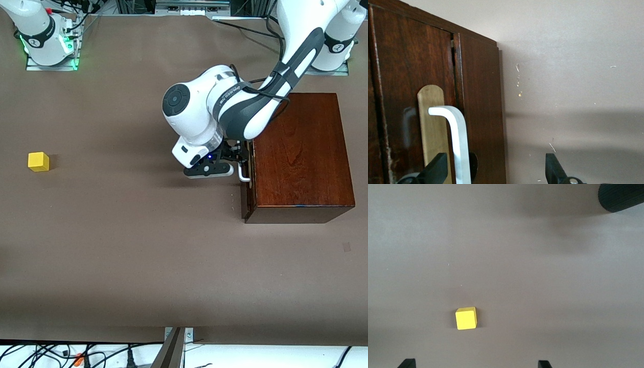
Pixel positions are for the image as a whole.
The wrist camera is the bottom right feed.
lateral correction for the block located at (466, 319)	Left: 5 cm
remaining gripper advance to the block located at (466, 319)	38 cm
